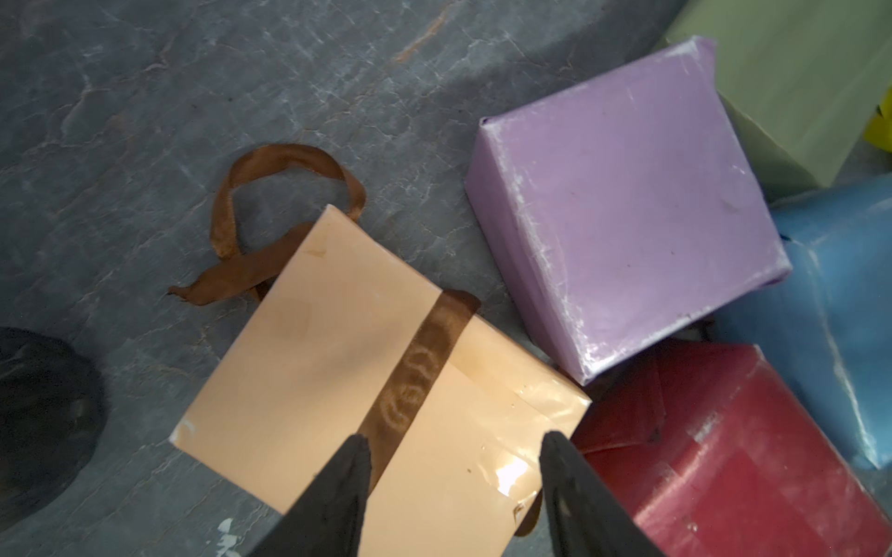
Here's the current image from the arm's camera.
[request] After a horizontal flip of this photo, the brown ribbon seen at x=243, y=273 would be on which side of the gripper: left or right?
(A) left
(B) right
[reply] B
[request] With sorted(objs, key=lambda o: o.x), would the lilac box seen at x=614, y=194 appear before or after a detection at the image's centre column?
(A) before
(B) after
[reply] B
